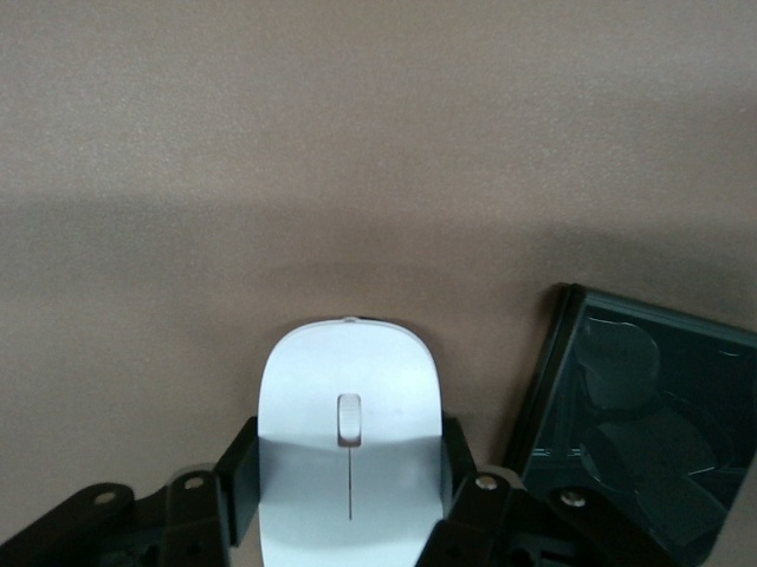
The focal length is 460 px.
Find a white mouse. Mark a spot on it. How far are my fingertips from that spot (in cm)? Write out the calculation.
Where the fingertips would meet: at (353, 461), depth ≈ 16.4 cm
White mouse: at (351, 378), depth ≈ 13.8 cm
Ahead = object depth - fingertip depth = 13.8 - 16.4 = -2.6 cm
Right of the fingertips ≈ 0.1 cm
Down from the fingertips ≈ -3.5 cm
Total distance = √(ahead² + right² + down²) = √((-2.6)² + 0.1² + (-3.5)²) = 4.4 cm
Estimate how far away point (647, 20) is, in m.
0.131
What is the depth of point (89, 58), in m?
0.133
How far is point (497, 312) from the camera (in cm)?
14.6
